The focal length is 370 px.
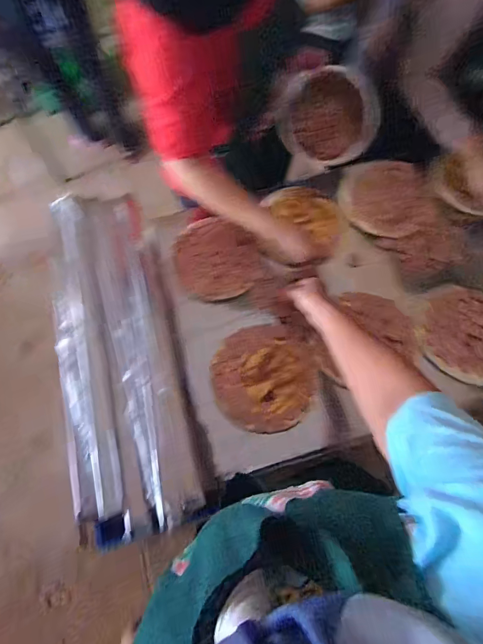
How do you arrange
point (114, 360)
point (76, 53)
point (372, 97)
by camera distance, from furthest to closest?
1. point (76, 53)
2. point (372, 97)
3. point (114, 360)

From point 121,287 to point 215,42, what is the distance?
18.83 inches

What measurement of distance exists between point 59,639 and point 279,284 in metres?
1.292

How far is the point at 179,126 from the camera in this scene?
0.716 metres

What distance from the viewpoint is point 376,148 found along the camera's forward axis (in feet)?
2.748

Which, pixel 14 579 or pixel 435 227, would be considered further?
pixel 14 579

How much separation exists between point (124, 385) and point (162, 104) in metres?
0.510

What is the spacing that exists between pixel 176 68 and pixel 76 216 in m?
0.324

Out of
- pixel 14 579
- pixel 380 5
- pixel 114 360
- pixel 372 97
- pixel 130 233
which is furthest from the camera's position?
pixel 14 579

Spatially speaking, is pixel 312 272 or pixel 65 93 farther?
pixel 65 93

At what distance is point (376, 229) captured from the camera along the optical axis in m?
0.841

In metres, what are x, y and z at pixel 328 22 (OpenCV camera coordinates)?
(0.250, -0.857, 1.072)

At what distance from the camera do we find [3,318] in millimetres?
1953

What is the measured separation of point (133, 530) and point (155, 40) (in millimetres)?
767

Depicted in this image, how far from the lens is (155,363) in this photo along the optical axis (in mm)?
610

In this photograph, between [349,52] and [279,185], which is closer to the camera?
[279,185]

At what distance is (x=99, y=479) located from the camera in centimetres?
54.6

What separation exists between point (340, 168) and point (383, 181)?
0.332 feet

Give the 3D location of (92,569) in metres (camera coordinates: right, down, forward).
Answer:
(-0.518, 0.857, 1.296)

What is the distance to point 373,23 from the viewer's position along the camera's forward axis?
1.068 meters

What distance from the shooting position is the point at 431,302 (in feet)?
2.505

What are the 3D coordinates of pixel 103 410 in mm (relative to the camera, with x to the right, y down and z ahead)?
(-215, 138, 583)

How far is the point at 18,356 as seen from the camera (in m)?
1.993
